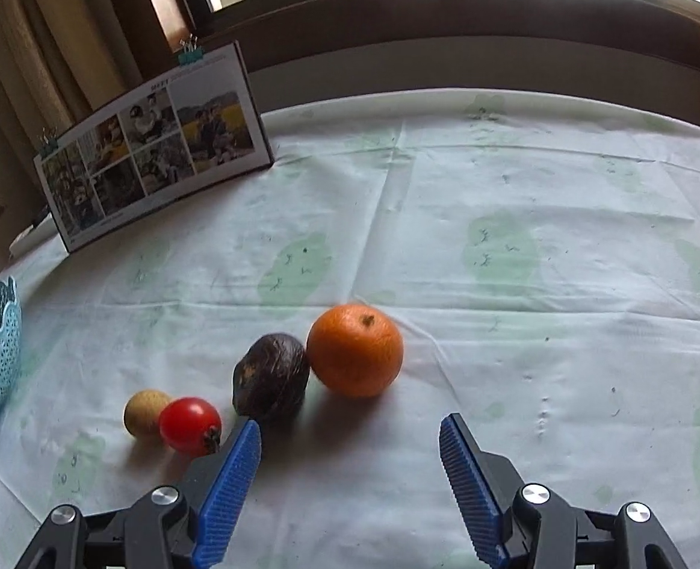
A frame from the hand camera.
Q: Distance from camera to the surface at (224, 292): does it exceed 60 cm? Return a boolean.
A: False
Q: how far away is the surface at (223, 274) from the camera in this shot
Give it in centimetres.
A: 24.5 cm from the camera.
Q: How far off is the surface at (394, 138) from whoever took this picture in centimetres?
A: 33.8 cm, roughly.
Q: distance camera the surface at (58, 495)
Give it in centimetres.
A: 14.1 cm or so.
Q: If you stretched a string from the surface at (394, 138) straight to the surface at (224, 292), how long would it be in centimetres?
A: ~21.9 cm
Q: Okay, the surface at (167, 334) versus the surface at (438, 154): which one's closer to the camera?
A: Closer: the surface at (167, 334)
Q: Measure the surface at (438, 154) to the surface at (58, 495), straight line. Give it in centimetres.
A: 37.4 cm or so.
